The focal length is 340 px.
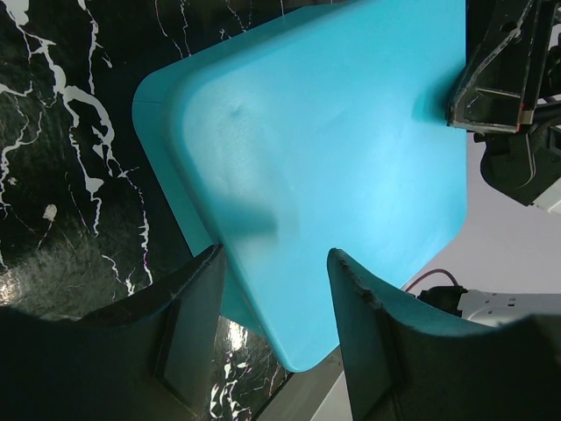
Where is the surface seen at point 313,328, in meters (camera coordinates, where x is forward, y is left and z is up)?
(0.197, -0.018, -0.066)

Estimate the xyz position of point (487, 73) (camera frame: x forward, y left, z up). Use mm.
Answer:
(206, -126, 86)

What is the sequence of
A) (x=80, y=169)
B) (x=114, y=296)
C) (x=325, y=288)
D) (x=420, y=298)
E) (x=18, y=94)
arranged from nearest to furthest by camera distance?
(x=18, y=94), (x=80, y=169), (x=114, y=296), (x=325, y=288), (x=420, y=298)

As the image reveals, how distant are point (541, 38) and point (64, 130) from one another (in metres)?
0.287

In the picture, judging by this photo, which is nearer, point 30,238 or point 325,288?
point 30,238

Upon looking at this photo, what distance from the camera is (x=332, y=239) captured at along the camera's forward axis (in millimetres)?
186

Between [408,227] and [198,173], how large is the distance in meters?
0.151

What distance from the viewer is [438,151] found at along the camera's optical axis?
0.218 metres

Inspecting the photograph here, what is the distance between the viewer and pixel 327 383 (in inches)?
19.29

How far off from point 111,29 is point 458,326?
0.545ft

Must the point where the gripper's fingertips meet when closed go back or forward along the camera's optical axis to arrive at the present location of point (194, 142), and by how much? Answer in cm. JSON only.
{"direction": "back", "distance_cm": 2.5}

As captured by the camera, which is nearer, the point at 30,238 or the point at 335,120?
the point at 30,238

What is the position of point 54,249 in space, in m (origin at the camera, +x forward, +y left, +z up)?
(0.145, 0.097, -0.015)

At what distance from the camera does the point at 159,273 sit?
19.5cm

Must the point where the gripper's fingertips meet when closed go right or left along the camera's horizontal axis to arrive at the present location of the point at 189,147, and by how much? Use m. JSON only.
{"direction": "left", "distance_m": 0.031}

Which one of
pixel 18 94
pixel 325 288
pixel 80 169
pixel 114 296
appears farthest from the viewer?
pixel 325 288

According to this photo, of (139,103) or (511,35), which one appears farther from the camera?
(511,35)

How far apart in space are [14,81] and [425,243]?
24.2 cm

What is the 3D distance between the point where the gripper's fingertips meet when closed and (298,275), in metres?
0.033

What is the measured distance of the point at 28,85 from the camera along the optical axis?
0.125m

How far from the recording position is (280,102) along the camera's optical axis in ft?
0.467

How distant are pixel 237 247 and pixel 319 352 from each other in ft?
0.323

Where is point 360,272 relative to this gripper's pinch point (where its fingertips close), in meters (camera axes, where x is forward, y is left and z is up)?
(-0.036, -0.028, 0.000)

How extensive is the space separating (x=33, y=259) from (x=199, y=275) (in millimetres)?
83

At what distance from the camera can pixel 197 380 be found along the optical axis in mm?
102

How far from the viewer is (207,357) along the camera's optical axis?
116 millimetres

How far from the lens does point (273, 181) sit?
0.151 metres
